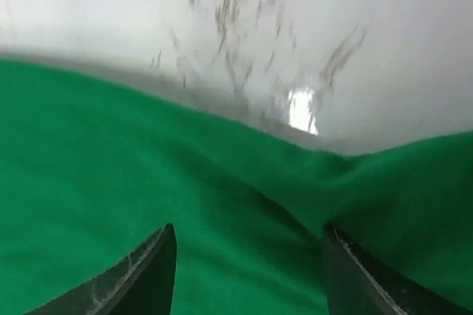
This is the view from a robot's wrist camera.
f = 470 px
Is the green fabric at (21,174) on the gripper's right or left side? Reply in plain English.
For the green fabric at (21,174), it's left.

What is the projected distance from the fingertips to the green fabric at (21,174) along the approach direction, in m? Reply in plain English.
It's 0.053 m.

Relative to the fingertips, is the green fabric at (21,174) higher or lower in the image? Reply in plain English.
In the image, the green fabric at (21,174) appears higher than the fingertips.

